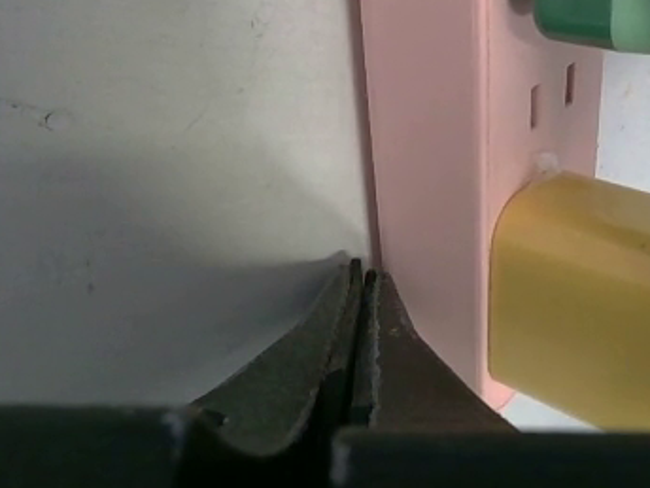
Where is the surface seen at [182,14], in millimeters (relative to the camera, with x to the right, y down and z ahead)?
(-21, -34, 109)

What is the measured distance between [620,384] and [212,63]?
8.4 centimetres

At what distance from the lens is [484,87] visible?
0.370ft

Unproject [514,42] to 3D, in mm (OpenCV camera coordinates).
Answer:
(30, -32, 114)

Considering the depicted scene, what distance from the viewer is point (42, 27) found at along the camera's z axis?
0.097m

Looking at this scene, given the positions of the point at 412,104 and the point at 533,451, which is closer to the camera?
the point at 533,451

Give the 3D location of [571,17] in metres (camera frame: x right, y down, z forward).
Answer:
(0.035, -0.032, 0.101)

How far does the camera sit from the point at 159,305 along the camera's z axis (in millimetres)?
125

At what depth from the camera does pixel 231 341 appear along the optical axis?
138 millimetres

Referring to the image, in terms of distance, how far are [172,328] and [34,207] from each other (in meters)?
0.033

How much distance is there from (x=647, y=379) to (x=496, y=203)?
0.123ft

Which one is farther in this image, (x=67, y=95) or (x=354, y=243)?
(x=354, y=243)

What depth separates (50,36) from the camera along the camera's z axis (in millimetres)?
98

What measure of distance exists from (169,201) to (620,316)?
0.074 meters

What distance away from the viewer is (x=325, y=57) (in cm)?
12.9

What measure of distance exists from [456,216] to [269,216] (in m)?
0.033

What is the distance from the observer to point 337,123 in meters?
0.136

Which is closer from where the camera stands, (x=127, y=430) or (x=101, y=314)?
(x=127, y=430)

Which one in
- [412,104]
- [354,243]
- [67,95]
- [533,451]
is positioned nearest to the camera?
[533,451]

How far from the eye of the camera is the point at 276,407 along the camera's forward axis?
0.267ft

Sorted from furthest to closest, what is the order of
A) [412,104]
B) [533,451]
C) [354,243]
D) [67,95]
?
[354,243], [412,104], [67,95], [533,451]

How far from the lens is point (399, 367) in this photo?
9.3 cm

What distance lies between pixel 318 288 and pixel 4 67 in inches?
2.85
